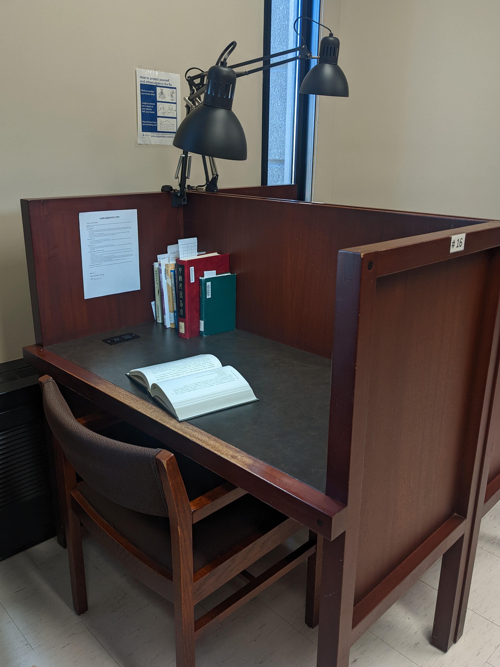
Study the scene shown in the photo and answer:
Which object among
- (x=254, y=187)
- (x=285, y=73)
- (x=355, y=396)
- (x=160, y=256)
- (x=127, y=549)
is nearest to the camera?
(x=355, y=396)

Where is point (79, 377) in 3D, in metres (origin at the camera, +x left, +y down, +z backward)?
(0.45, 0.11, -1.41)

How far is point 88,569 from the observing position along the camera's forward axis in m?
1.72

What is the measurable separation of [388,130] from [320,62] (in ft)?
3.59

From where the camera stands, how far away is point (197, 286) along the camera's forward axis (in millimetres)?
1710

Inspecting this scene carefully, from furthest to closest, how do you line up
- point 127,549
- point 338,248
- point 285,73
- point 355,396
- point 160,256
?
point 285,73 > point 160,256 > point 338,248 > point 127,549 > point 355,396

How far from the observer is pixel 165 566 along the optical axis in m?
1.15

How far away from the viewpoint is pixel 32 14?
1.78 metres

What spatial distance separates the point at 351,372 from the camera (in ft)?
2.68

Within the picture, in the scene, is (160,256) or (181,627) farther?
(160,256)

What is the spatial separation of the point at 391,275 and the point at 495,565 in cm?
135

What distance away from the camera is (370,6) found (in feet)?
9.79

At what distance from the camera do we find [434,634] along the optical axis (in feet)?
4.77

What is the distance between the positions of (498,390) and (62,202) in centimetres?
129

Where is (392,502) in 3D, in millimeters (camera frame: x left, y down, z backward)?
(-286, 339, -1081)

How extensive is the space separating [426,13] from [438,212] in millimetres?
1020

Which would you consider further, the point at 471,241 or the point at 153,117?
the point at 153,117

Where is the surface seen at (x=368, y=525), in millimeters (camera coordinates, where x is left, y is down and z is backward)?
(-225, 364, -1026)

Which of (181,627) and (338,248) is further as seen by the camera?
(338,248)

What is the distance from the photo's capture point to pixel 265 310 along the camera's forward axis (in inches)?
66.6

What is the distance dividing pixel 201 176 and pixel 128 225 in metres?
0.82

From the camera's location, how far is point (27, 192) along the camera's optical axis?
190cm

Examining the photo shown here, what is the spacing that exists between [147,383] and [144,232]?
683mm
